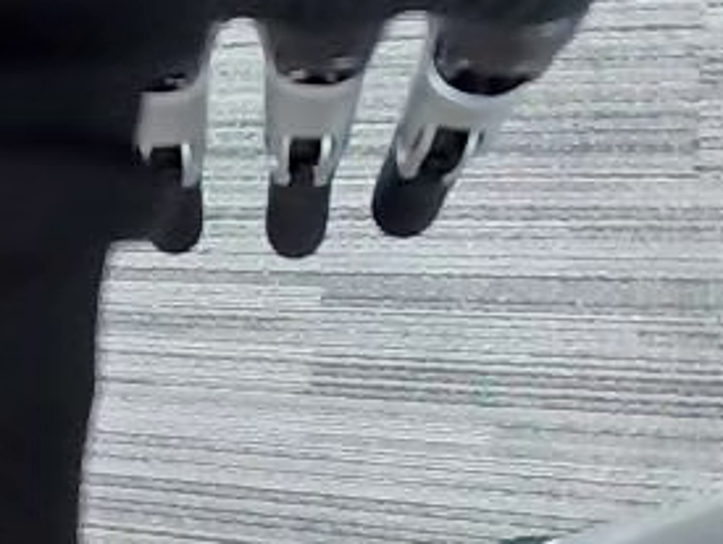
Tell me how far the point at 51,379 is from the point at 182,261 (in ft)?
2.101

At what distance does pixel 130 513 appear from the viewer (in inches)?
23.43

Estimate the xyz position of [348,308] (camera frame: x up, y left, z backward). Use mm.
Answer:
(-30, 11, -655)

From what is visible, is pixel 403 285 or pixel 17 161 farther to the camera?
pixel 403 285

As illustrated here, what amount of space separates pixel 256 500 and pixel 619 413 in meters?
0.269

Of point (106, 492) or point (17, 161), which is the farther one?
point (106, 492)

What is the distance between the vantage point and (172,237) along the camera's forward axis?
0.202 metres

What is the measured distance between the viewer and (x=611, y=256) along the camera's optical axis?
662 millimetres

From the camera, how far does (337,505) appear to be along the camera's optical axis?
59.4cm

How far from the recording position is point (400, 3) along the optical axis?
0.102 metres

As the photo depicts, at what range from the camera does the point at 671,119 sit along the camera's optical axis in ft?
2.299

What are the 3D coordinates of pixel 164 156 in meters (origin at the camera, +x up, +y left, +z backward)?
(0.021, 0.036, -0.146)

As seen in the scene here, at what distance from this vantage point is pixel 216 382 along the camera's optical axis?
63.6 cm

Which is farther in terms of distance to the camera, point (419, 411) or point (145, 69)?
point (419, 411)

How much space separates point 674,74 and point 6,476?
72.9 centimetres

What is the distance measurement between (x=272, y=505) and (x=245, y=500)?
0.021m

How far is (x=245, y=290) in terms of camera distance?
2.184 ft

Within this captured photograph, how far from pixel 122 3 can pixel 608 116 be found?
68.7 cm

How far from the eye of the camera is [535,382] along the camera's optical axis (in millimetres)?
627

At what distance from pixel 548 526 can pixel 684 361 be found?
0.501 ft

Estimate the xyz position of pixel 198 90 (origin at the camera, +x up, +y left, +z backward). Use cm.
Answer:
(3.5, 3.2, -16.0)
